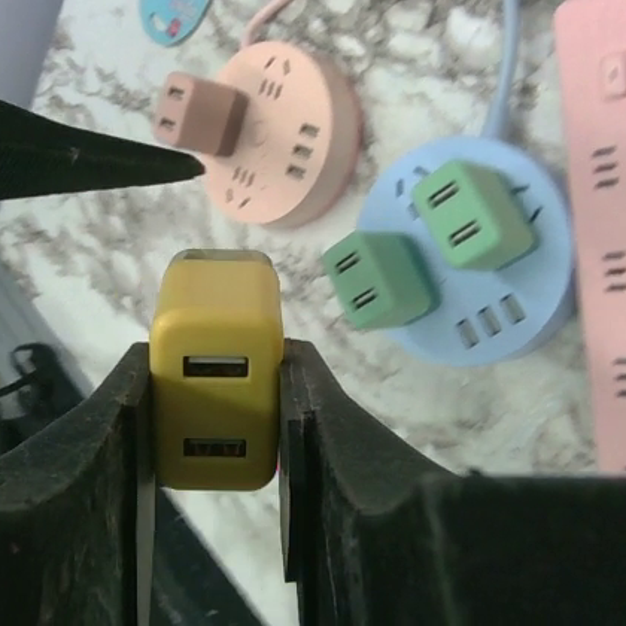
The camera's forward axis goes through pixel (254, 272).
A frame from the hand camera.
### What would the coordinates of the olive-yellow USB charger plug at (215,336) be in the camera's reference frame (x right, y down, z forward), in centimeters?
(-0.7, 1.2, 12.2)

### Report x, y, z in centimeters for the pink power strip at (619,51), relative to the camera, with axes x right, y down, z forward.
(14.6, -8.8, 25.5)

